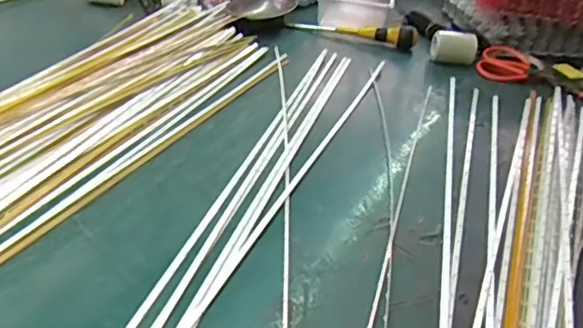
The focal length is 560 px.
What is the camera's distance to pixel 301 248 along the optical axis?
0.53 m

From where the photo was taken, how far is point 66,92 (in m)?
0.68

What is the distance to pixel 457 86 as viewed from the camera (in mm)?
835

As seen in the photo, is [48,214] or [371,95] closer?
[48,214]

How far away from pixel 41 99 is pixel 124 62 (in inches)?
5.24

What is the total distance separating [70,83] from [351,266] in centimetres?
42.2

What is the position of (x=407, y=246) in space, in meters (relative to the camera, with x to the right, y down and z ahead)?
(0.112, 0.081, 0.546)

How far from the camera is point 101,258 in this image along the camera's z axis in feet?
1.61

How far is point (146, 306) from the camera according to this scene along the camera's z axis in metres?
0.45

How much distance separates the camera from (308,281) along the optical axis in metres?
0.49

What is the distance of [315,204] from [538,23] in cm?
56.0

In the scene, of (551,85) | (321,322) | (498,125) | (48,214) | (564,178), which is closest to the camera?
(321,322)

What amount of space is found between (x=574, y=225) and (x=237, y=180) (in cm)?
35.3

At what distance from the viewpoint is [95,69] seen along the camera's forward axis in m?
0.73

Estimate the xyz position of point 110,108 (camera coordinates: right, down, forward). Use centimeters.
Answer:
(-21.6, -6.6, 66.9)

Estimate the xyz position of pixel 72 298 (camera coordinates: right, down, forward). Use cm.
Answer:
(-17.8, 10.9, 45.6)

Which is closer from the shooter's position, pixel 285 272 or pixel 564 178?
pixel 285 272

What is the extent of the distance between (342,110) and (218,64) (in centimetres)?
20.1

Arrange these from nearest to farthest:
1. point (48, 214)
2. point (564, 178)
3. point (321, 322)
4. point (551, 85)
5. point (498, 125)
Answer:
point (321, 322) < point (48, 214) < point (564, 178) < point (498, 125) < point (551, 85)

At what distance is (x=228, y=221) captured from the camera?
54.3 centimetres

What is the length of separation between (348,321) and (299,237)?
0.348ft

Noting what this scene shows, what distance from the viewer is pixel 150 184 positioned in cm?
58.9
